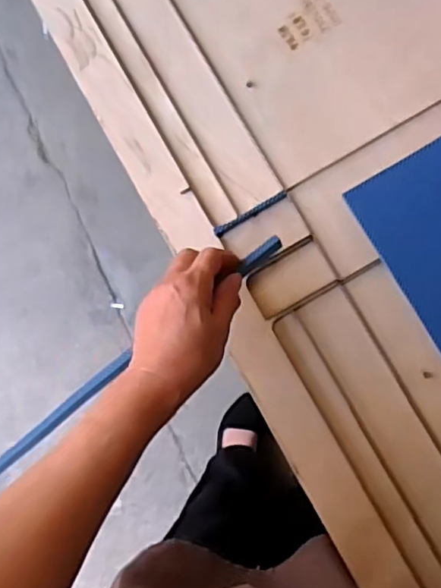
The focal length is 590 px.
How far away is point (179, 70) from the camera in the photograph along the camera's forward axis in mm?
588

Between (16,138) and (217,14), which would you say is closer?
(217,14)

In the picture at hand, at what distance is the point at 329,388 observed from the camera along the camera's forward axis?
1.799 ft

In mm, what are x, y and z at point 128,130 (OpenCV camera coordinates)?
(-92, -163, 591)

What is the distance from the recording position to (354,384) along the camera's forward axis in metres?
0.546

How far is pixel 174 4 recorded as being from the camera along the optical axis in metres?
0.588

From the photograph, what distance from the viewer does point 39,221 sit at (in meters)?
1.460

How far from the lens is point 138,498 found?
1364mm

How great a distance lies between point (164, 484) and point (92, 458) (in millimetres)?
1010

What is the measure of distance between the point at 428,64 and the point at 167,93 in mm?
255

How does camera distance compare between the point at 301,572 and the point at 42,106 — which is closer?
the point at 301,572

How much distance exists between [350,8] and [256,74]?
4.43 inches

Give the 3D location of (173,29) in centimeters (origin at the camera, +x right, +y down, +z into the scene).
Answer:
(-4.7, -26.7, 59.0)

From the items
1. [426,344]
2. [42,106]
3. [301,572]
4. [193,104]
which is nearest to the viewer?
[426,344]

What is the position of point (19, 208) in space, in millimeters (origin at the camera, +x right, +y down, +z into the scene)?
(-493, -212, 1476)

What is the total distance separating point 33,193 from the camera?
146.7cm

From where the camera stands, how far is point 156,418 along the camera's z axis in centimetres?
42.7

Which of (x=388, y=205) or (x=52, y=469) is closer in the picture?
(x=52, y=469)

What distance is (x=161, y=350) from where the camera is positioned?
1.449 ft

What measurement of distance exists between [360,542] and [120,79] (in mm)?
495

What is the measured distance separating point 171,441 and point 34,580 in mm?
1019

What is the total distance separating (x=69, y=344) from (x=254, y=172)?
0.948 metres

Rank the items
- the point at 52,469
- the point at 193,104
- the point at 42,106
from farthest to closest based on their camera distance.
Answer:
the point at 42,106 > the point at 193,104 > the point at 52,469
